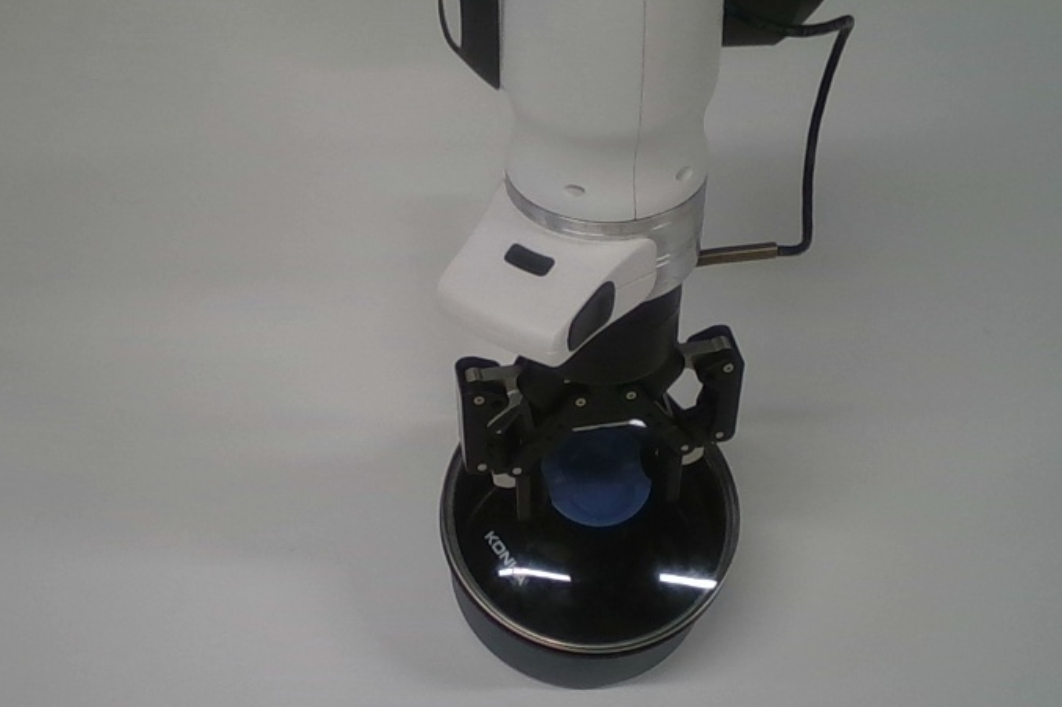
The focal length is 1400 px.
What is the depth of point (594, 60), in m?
0.518
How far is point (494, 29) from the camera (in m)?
0.573
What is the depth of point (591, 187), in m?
0.563
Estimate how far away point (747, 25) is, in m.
0.622
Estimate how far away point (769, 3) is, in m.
0.609
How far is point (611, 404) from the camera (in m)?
0.695
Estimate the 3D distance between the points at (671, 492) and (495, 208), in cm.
22.0
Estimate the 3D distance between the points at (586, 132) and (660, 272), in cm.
8.2
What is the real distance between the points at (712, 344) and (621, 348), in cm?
7.9
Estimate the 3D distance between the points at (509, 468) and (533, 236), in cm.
16.6
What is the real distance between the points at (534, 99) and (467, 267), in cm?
7.8
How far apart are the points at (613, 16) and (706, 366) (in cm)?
23.0
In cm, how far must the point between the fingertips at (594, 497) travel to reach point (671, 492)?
4.2
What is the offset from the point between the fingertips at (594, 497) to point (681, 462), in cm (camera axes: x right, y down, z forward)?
4.4, -1.9, -2.7
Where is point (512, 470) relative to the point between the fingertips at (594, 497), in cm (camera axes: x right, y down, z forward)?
-4.5, -1.5, -4.6
